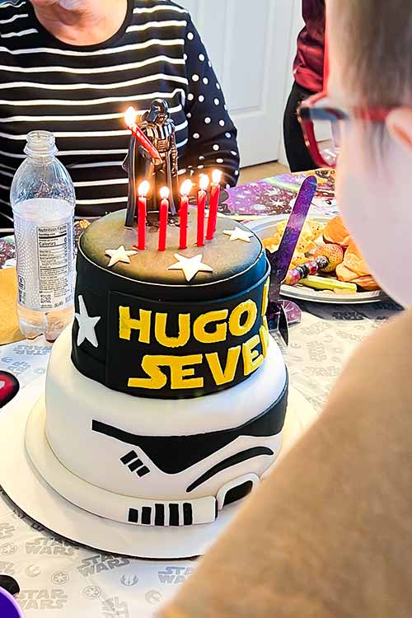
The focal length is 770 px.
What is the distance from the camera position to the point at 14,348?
42.7 inches

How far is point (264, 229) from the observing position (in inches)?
54.9

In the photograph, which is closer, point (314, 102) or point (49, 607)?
point (314, 102)

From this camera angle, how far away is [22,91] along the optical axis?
1.55 meters

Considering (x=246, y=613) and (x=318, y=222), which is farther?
(x=318, y=222)

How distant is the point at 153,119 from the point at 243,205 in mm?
634

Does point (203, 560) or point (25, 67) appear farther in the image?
point (25, 67)

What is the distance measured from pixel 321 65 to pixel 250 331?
1542 mm

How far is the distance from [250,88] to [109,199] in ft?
7.17

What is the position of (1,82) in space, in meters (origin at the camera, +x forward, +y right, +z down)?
(1.55, -0.41, -0.45)

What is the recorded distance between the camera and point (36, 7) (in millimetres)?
1533

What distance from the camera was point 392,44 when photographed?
0.33 meters

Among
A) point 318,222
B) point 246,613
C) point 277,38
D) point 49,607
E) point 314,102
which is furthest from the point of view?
point 277,38

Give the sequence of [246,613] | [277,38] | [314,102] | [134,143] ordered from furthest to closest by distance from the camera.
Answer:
[277,38]
[134,143]
[314,102]
[246,613]

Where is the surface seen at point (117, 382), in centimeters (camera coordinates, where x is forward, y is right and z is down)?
(83, -9, 8)

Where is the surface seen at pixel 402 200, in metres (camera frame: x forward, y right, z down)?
(0.37, 0.09, -0.05)

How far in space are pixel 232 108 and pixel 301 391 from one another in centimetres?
275

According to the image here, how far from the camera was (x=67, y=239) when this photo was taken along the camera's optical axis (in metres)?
1.04

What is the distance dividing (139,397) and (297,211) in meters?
0.40

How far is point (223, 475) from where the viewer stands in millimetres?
856

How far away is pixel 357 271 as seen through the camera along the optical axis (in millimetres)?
1271

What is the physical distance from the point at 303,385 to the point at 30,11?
99 cm

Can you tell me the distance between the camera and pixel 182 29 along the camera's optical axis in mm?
1655
